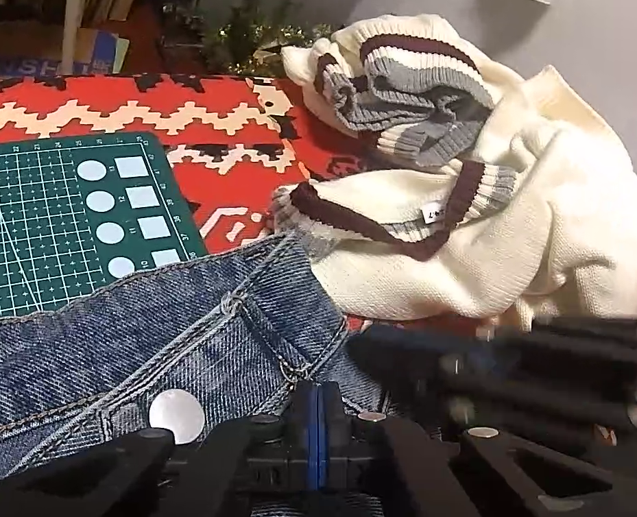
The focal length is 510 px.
Question: Between the point at (280, 425) and the point at (188, 346), which is at greater depth?
Answer: point at (188, 346)

Question: Between the point at (419, 497) and the point at (234, 415), which is at greater depth?
Answer: point at (234, 415)

Question: Between the point at (206, 20) and the point at (210, 166), which is at greater depth?
Answer: point at (206, 20)

Question: Between the point at (188, 346) and the point at (280, 425), how far is it, in cm? Just the number.
Answer: 5.8

Question: Estimate the distance from the camera to the point at (122, 506). Measure in cm. Just the number.
Answer: 6.8

